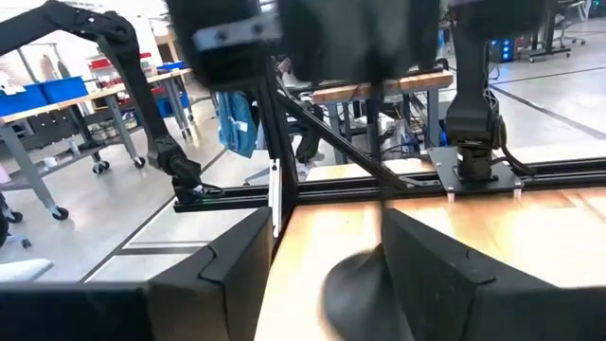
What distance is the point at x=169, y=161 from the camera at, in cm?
65.2
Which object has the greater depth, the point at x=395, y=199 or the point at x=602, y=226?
point at x=395, y=199
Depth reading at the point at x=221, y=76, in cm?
17.3
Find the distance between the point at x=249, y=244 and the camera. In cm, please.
7.5
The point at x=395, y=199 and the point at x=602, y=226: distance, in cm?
28.7
